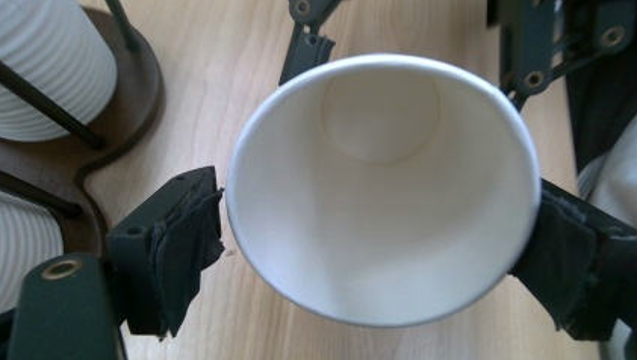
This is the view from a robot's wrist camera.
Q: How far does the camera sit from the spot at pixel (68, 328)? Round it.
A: I'd say 0.05 m.
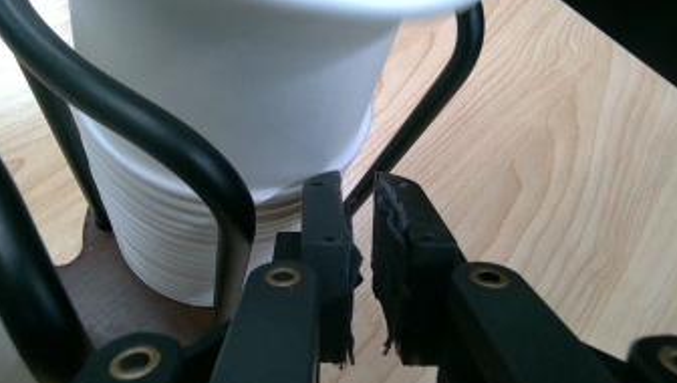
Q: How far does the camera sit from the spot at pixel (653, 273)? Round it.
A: I'd say 0.26 m.
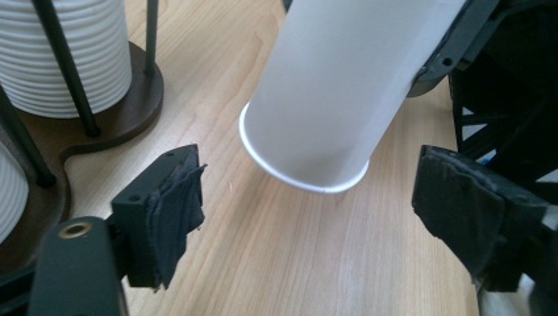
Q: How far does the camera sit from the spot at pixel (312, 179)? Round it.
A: I'd say 0.14 m.
